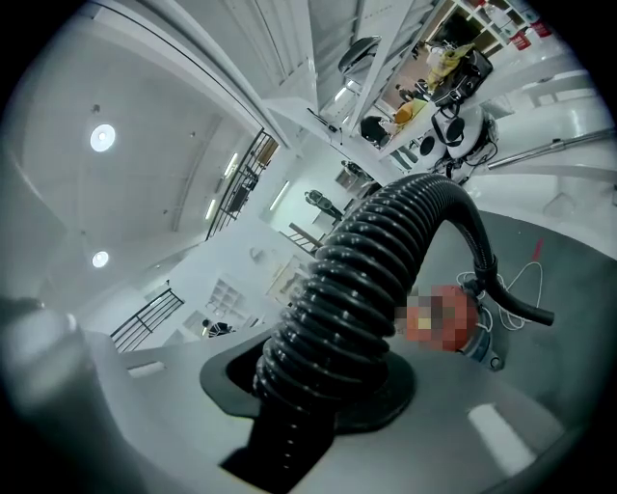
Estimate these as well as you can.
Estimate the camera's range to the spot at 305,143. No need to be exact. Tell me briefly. The range from the camera to the spot at 305,143 is 4.33 m.
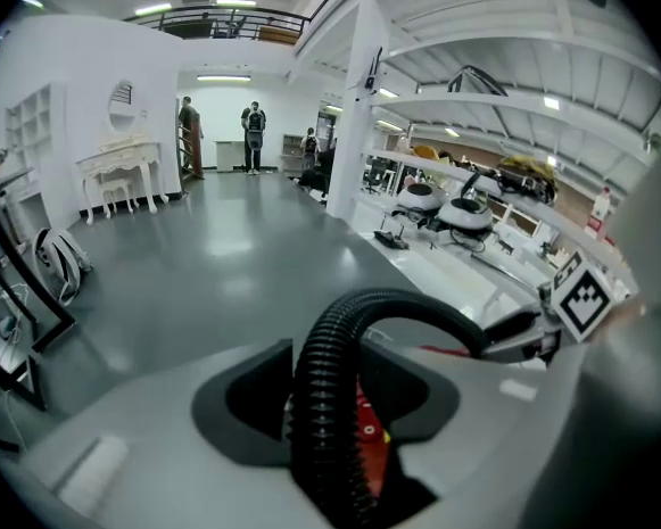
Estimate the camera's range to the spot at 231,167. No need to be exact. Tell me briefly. The range from the camera to the spot at 231,167 is 3.38 m.
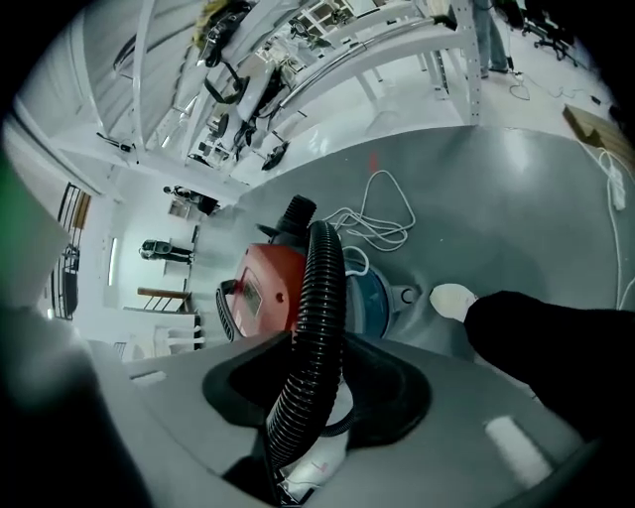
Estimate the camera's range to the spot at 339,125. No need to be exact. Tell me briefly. The range from the camera to the spot at 339,125 is 0.92 m.
